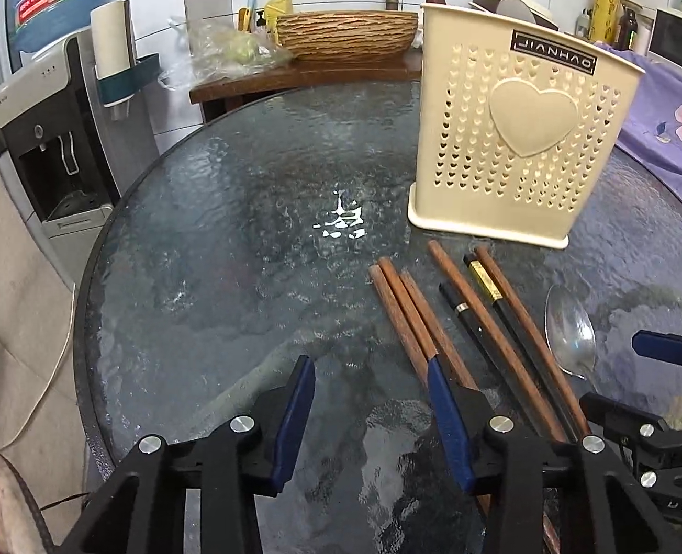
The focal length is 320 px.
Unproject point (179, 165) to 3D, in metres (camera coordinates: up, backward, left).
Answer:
(0.131, -0.331, 0.193)

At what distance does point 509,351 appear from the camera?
15.1 centimetres

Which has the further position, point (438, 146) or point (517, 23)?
point (438, 146)

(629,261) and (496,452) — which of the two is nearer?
(496,452)

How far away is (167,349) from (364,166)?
0.768ft

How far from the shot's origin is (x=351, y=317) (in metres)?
0.18

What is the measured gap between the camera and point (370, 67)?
63.1 cm

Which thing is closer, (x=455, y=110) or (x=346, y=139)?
(x=455, y=110)

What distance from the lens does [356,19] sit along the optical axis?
554mm

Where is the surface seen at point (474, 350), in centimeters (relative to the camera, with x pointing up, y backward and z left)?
(-4.0, -16.2, -7.2)

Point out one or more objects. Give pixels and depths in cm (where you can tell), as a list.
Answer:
- metal spoon (572,335): 15.3 cm
- water dispenser (51,141)
- cream utensil holder (522,125): 15.2 cm
- round glass worktop (224,267)
- woven basin (349,34): 58.5 cm

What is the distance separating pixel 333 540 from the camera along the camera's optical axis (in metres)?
0.10

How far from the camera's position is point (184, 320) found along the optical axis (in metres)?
0.18

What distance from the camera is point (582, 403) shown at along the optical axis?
124 mm

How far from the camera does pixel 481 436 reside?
0.228ft

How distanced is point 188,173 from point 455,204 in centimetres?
27.5

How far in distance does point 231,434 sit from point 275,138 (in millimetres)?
355

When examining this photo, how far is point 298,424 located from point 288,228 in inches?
6.67
